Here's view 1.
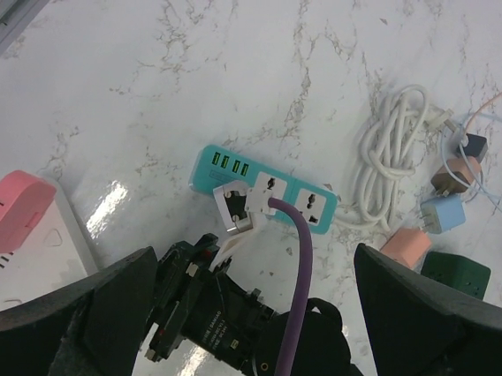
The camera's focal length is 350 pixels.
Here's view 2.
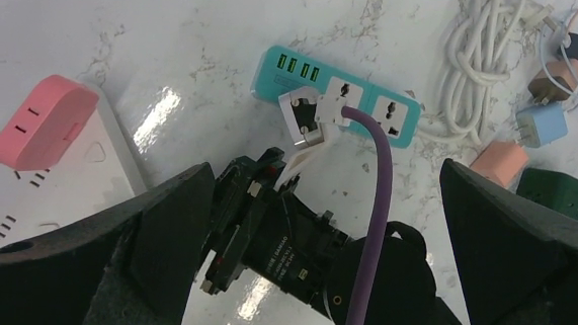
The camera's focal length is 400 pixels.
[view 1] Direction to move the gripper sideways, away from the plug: right.
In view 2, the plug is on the left.
